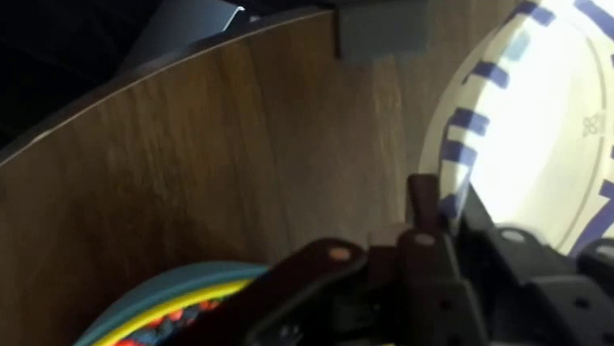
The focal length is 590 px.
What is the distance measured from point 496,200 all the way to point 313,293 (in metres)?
0.121

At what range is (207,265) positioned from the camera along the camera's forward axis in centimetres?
28.4

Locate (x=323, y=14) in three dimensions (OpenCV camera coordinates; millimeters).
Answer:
(8, -74, 274)

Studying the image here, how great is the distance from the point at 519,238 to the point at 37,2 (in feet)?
3.907

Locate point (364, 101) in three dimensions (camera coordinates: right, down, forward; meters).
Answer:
(0.030, -0.037, 0.301)

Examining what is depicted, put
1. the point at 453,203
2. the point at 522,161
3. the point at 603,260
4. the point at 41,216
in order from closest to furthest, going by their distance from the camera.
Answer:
1. the point at 603,260
2. the point at 453,203
3. the point at 522,161
4. the point at 41,216

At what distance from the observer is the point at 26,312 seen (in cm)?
27.4

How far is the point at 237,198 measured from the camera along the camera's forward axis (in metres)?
0.293

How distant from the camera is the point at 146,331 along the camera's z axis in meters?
0.233

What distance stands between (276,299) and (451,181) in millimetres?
58

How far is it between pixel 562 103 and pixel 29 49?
3.759ft

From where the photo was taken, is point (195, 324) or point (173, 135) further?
point (173, 135)

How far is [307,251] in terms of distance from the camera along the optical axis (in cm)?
12.3

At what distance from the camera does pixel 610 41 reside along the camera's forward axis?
0.198m

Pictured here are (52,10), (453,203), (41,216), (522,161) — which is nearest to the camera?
(453,203)

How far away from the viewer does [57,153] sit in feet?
0.829

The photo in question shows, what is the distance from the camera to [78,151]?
0.255 m

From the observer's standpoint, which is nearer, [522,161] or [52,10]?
[522,161]

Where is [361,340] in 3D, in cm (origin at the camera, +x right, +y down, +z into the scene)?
(1.1, 3.4, 12.5)

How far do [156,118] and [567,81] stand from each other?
169mm

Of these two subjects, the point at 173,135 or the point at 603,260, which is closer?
the point at 603,260

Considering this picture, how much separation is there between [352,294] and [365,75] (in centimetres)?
19.4

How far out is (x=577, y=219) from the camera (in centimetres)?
22.3
